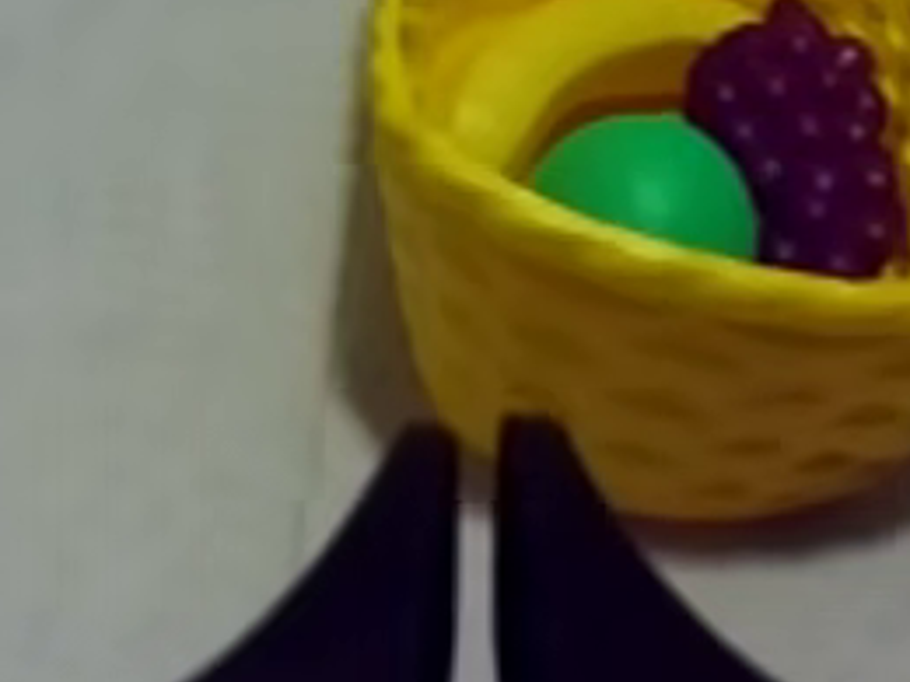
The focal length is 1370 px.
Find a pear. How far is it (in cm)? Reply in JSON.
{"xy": [642, 183], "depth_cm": 32.9}
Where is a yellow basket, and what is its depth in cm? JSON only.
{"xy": [719, 368], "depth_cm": 25.6}
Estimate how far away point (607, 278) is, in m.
0.240
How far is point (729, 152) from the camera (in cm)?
37.1
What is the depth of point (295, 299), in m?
0.350
